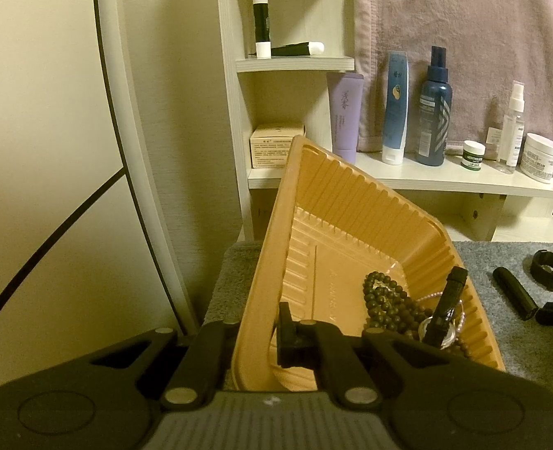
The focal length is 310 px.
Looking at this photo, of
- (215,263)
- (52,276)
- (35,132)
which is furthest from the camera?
(215,263)

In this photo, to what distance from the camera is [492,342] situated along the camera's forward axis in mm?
184

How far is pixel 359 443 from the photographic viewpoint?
0.143 ft

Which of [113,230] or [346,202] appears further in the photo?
[113,230]

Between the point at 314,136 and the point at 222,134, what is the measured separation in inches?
5.16

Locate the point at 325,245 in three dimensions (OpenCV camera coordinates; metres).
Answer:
(0.047, 0.020, 0.290)

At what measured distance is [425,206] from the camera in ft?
1.428

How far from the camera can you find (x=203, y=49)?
36.0 cm

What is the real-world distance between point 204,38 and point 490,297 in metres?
0.479

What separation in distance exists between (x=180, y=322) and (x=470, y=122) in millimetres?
611

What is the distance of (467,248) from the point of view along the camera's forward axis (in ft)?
1.129

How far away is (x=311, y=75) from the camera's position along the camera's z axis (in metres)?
0.364

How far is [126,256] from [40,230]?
0.165 meters

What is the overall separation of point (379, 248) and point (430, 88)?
20.6cm

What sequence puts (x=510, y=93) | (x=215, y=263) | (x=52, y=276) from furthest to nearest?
(x=215, y=263) → (x=510, y=93) → (x=52, y=276)

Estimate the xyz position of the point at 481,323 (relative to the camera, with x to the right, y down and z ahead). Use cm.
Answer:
(17.1, 8.0, 20.2)

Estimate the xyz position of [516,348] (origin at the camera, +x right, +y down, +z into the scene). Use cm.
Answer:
(23.7, 11.9, 21.3)

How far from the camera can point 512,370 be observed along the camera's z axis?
19.5 centimetres

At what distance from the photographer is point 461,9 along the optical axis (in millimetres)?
266

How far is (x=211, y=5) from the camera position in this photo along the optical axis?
0.324 metres

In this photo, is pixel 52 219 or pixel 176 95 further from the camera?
pixel 176 95

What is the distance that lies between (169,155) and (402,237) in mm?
355
